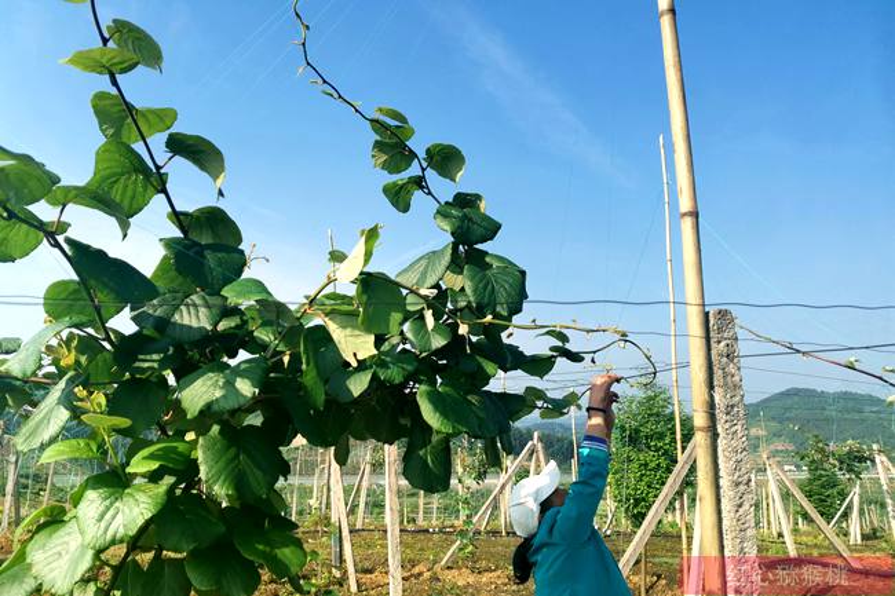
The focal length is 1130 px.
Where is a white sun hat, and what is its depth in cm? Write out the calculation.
Location: (532, 498)
Endpoints: (515, 531), (552, 460)
Apparent span = √((552 − 515)² + (531 − 460)²) = 80 px
True span ≈ 28.4 cm
Distance from the camera = focal length × true span ÷ apparent span = 1130 × 28.4 ÷ 80 = 401.1 cm
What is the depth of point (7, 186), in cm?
278.9
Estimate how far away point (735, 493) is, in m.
4.51
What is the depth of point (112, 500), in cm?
277.1
